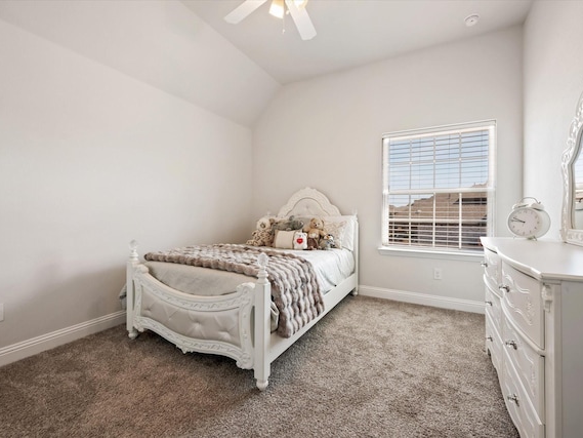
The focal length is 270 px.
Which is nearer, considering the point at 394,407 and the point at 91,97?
the point at 394,407

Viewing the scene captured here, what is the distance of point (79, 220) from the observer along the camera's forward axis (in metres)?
2.37

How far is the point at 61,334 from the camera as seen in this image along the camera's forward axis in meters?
2.27

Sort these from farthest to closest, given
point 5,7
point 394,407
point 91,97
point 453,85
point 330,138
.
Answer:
point 330,138 > point 453,85 > point 91,97 > point 5,7 > point 394,407

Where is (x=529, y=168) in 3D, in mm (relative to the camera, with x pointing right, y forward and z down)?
(2147, 2400, -452)

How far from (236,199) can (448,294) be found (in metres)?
2.95

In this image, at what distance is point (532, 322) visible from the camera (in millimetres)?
1004

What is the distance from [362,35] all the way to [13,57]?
114 inches

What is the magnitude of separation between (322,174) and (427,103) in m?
1.47

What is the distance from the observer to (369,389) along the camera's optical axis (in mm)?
1645

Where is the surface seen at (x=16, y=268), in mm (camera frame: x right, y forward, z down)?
(-1987, 2057, 357)

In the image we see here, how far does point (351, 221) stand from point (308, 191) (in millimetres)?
747

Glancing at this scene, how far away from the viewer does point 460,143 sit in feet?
9.59

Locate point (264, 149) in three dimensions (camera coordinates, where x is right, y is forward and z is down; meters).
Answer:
(-0.39, 4.17, -1.05)

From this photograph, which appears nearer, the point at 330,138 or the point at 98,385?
the point at 98,385

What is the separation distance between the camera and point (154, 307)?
215cm

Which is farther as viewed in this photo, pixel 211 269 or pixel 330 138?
pixel 330 138

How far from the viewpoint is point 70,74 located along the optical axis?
229 centimetres

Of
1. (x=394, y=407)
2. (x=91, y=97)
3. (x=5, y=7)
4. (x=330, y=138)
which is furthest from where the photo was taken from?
(x=330, y=138)

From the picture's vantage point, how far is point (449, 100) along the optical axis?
2.91 m

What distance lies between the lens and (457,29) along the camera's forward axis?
2.67 metres

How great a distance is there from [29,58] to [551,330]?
3396mm

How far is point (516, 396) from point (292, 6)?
2607 mm
